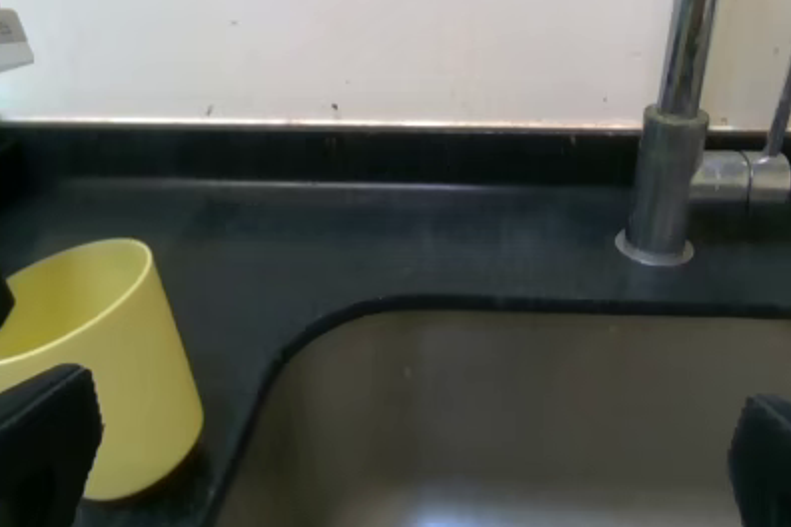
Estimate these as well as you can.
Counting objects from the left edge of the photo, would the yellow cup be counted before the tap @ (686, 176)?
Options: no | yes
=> yes
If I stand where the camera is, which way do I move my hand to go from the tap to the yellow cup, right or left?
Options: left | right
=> left
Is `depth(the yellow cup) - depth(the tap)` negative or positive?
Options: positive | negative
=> negative
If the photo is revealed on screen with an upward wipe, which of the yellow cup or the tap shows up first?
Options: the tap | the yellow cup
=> the yellow cup
